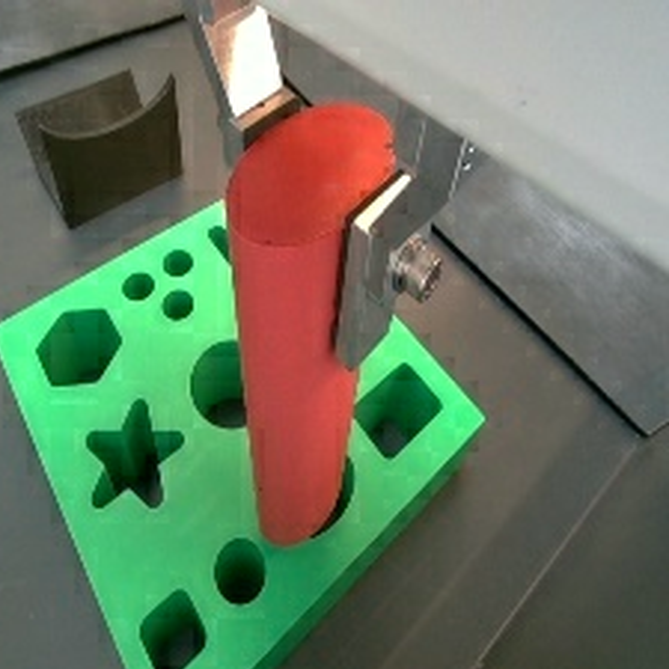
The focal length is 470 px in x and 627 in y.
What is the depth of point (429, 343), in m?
0.38
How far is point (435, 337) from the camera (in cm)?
38.6
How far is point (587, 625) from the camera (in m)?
0.23
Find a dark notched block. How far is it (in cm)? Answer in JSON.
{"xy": [93, 150], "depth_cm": 39.9}
